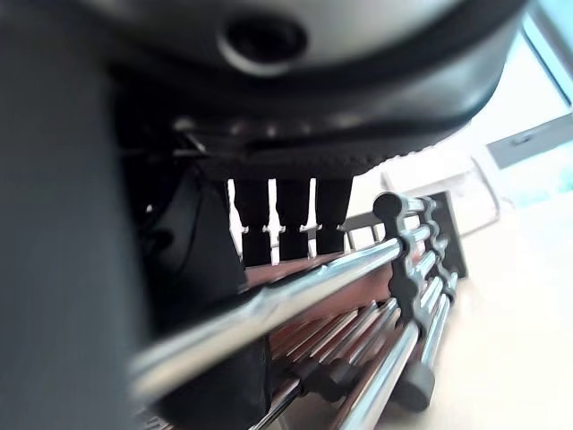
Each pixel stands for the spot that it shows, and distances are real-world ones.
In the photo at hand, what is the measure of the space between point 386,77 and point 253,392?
7.8cm

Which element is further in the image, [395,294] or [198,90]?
[395,294]

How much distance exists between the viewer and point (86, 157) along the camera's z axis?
4.4 centimetres

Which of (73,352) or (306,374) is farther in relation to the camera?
(306,374)

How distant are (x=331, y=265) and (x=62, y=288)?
5.8 cm

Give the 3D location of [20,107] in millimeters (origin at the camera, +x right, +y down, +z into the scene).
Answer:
(-38, -17, 38)

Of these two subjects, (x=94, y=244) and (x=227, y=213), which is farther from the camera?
(x=227, y=213)

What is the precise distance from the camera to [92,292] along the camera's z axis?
4.1 cm

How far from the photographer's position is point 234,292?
0.063 meters

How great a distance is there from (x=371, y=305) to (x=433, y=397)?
0.210ft

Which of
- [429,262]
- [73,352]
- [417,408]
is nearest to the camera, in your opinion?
[73,352]

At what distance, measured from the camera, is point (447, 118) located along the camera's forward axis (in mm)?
56

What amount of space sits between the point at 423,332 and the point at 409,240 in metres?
0.036

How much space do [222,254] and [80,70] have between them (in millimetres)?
42

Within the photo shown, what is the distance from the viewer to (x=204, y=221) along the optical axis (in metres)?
0.059

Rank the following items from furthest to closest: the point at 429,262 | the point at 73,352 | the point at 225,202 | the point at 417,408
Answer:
the point at 429,262 > the point at 417,408 > the point at 225,202 > the point at 73,352

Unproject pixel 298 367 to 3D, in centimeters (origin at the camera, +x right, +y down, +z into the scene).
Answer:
(0.4, 5.1, 9.7)

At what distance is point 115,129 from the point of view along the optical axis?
50 millimetres

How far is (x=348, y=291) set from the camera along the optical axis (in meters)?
0.114

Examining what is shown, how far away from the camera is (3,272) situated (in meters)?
0.035

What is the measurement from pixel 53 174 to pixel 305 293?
0.052m

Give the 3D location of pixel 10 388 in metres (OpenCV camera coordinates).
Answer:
(-0.036, 0.021, 0.034)

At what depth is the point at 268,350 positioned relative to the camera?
0.245 ft
